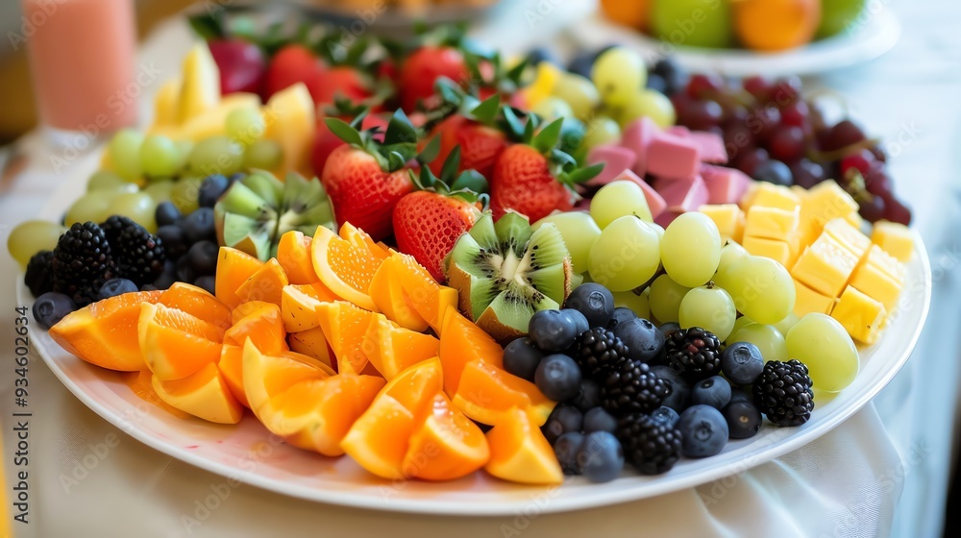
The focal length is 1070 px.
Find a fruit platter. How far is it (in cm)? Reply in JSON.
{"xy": [472, 273], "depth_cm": 40.9}
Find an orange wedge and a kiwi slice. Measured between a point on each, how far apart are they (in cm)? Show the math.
Orange wedge: pixel (106, 331), depth: about 39.9 cm
Kiwi slice: pixel (508, 273), depth: about 41.4 cm
Difference in the image plane: about 15.1 cm
Depth difference = 41.4 - 39.9 = 1.5 cm
Distance = sqrt(difference in the image plane^2 + depth difference^2) = sqrt(15.1^2 + 1.5^2) = 15.2 cm
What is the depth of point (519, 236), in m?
0.42
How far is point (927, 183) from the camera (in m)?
0.56
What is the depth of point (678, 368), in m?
0.39
